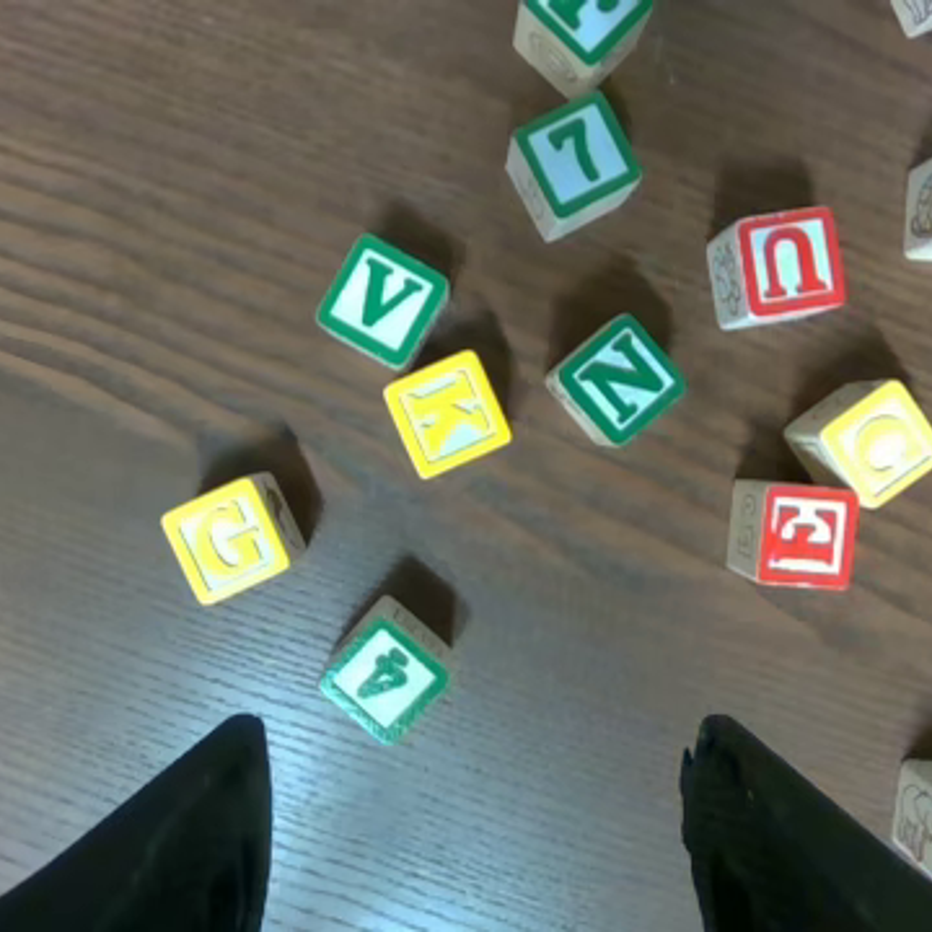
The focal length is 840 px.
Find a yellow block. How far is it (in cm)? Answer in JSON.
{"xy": [441, 399], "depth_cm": 24.9}
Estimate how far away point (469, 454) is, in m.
0.250
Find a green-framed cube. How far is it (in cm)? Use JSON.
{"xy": [389, 296], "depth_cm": 24.7}
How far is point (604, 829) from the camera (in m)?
0.287
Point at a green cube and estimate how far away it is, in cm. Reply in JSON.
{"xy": [389, 669], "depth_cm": 25.3}
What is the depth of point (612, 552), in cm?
28.3
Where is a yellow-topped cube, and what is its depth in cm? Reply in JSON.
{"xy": [234, 532], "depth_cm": 24.9}
